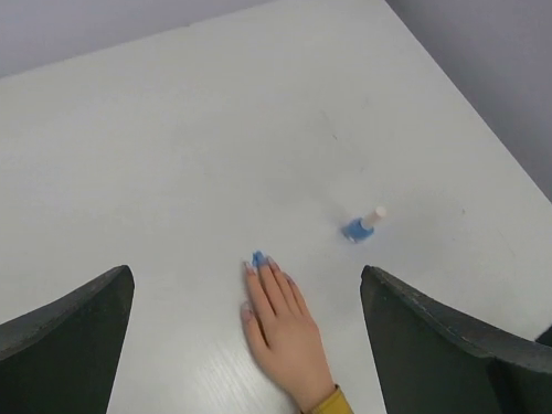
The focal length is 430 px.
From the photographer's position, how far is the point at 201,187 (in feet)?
1.967

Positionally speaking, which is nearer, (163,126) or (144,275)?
(144,275)

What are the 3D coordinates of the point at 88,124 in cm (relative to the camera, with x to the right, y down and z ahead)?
(-26.2, -11.6, 59.4)

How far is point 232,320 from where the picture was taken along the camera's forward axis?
0.535 m

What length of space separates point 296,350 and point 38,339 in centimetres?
45.7

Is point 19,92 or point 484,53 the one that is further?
point 484,53

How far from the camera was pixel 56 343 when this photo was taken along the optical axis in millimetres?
89

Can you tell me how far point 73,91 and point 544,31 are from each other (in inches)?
28.92

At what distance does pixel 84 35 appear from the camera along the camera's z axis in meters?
0.611

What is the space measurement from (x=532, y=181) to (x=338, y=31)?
1.408ft

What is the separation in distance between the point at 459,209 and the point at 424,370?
0.658 m

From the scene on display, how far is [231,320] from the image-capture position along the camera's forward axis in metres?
0.535

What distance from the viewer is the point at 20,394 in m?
0.074

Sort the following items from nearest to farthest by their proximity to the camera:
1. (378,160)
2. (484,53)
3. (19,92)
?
1. (19,92)
2. (378,160)
3. (484,53)

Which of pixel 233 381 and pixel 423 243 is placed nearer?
pixel 233 381

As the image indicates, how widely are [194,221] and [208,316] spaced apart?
0.128 metres

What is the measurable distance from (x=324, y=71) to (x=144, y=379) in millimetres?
555

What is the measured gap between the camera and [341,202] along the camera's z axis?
649 mm

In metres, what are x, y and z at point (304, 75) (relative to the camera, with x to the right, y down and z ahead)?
(0.046, -0.218, 0.732)

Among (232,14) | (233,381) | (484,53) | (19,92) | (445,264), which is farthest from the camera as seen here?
(484,53)

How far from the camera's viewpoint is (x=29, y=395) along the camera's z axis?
0.077m

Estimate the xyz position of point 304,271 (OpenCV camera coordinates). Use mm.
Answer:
(38, 87, 589)

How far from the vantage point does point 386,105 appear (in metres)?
0.753
